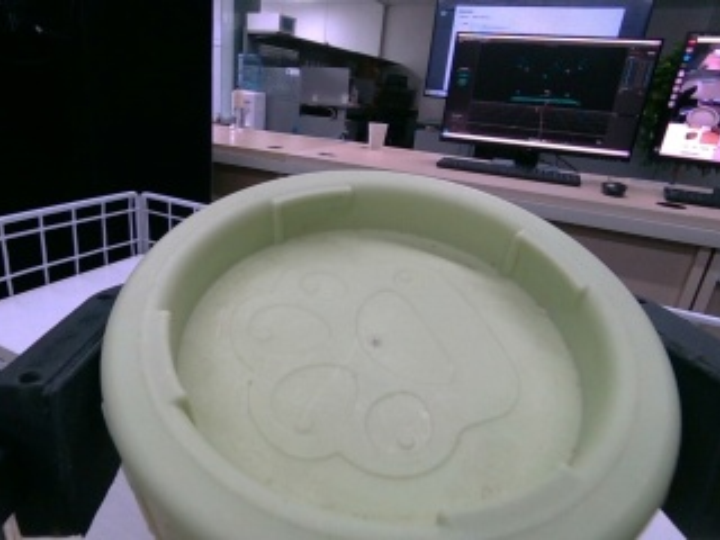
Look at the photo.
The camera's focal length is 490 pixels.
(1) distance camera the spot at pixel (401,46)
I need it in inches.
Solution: Roughly 178.8 inches.
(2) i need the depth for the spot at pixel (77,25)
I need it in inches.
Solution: Somewhere near 37.5 inches.
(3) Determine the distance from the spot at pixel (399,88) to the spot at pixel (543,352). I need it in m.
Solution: Looks like 4.512 metres.
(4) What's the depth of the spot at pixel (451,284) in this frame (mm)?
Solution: About 93 millimetres from the camera.
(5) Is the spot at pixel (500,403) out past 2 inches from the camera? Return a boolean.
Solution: True
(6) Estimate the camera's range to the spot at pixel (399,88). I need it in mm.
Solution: The camera is 4296 millimetres from the spot at pixel (399,88).
